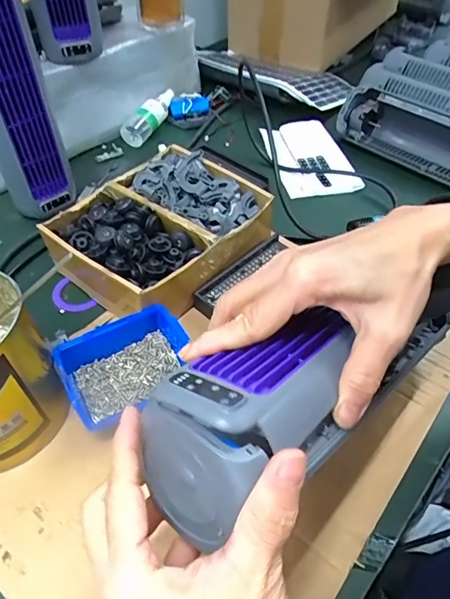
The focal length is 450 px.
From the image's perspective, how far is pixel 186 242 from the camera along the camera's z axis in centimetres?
47.9

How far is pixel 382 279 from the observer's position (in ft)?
0.796

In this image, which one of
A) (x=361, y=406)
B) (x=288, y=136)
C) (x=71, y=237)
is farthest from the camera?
(x=288, y=136)

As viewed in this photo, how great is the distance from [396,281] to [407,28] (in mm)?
1201

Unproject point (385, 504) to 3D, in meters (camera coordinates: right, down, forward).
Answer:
(0.128, 0.164, 0.363)

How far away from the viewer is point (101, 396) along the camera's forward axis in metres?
0.405

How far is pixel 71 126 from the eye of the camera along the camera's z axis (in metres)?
0.701

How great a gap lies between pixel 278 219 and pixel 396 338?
331 millimetres

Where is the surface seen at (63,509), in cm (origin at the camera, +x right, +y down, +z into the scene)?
(-12.6, 16.4, 35.3)

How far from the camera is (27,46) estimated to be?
1.561 ft

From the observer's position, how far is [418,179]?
674mm

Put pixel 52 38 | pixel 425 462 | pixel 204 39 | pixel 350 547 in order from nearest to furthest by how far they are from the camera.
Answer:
pixel 350 547 < pixel 425 462 < pixel 52 38 < pixel 204 39

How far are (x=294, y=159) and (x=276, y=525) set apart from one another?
60.8cm

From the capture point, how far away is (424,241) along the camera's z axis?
256mm

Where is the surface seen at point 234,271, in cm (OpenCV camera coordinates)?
(1.1, -3.1, 51.0)

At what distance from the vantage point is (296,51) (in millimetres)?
921

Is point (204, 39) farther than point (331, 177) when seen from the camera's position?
Yes

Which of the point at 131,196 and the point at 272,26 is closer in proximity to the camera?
the point at 131,196

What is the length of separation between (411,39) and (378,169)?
0.668 meters

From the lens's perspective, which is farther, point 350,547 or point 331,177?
point 331,177

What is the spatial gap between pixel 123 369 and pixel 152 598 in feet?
0.857

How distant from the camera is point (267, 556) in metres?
0.186

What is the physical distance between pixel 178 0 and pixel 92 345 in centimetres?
58.4
